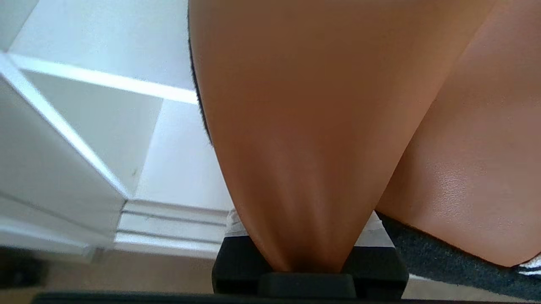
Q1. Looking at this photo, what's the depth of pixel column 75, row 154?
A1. 36.6 centimetres

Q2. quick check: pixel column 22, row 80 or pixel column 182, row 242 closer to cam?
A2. pixel column 22, row 80

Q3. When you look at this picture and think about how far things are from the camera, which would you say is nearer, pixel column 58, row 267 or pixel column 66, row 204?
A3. pixel column 66, row 204

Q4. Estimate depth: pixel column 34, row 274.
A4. 58.2 centimetres

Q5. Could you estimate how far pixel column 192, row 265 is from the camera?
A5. 67.8 centimetres

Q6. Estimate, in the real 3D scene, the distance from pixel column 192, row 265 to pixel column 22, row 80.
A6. 55.3 centimetres

